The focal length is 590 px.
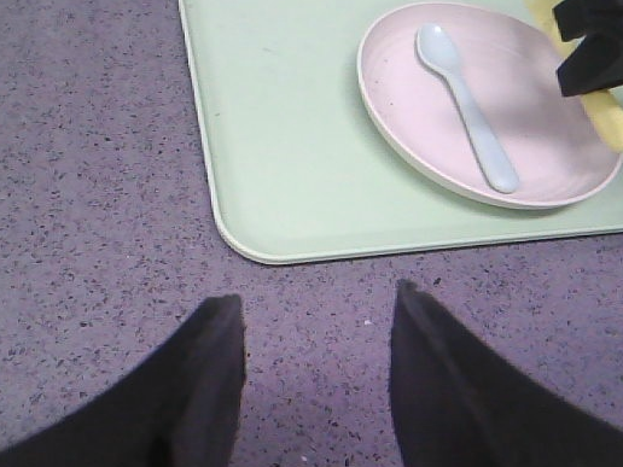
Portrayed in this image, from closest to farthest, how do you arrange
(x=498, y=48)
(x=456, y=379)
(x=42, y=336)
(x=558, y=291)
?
(x=456, y=379)
(x=42, y=336)
(x=558, y=291)
(x=498, y=48)

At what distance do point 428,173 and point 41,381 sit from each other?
238mm

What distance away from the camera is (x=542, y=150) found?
0.422 metres

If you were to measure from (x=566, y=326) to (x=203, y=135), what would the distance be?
0.242 metres

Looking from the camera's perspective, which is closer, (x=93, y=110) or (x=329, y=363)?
(x=329, y=363)

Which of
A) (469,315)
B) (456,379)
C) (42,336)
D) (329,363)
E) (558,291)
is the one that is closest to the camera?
(456,379)

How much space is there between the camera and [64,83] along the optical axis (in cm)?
36.9

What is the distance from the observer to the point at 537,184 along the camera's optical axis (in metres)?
0.400

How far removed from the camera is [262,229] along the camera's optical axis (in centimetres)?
34.0

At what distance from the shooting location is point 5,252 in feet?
0.992

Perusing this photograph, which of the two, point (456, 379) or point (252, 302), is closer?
point (456, 379)

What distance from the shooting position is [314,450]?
285mm

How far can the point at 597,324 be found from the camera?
359 mm

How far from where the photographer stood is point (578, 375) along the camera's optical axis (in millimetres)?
337

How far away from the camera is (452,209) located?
379 millimetres

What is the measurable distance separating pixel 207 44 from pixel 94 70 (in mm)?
80

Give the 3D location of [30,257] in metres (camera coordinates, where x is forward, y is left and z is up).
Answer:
(0.304, 0.142, -0.012)

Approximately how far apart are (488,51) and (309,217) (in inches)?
9.13

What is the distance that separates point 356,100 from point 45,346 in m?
0.253

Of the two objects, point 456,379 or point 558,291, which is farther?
point 558,291

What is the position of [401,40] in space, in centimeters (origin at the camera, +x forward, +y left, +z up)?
(45.2, -7.0, 15.0)

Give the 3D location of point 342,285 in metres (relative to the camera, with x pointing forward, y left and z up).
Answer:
(0.335, -0.017, -0.029)

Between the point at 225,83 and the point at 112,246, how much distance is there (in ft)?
0.470
